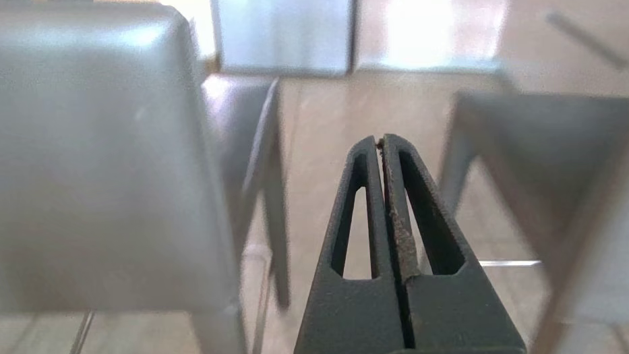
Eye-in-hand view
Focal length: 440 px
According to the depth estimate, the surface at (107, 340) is 38 inches from the camera.
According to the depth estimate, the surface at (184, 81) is 11 inches from the camera.
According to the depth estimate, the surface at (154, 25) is 10 inches from the camera.
